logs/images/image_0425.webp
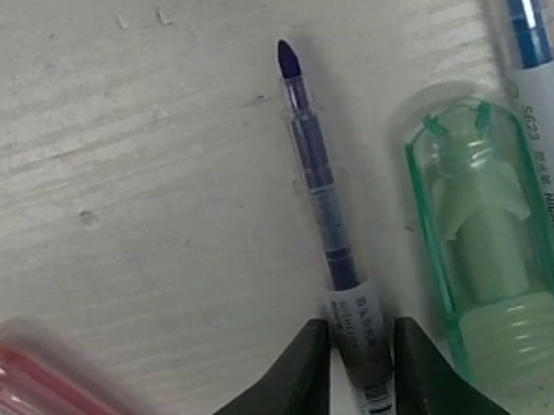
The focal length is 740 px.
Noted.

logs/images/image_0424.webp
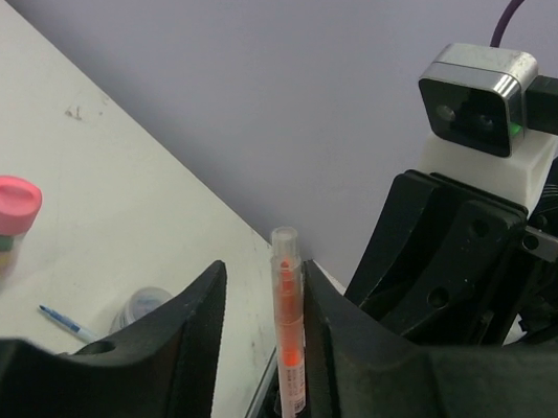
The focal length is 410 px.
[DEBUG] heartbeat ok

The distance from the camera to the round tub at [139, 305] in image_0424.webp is 42 cm.
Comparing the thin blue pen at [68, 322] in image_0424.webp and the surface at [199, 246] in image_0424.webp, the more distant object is the surface at [199, 246] in image_0424.webp.
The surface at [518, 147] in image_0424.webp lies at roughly 18 cm from the camera.
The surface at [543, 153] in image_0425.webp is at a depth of 12 cm.
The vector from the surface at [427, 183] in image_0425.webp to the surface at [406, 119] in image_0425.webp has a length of 1 cm.
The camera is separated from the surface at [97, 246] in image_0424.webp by 49 cm.
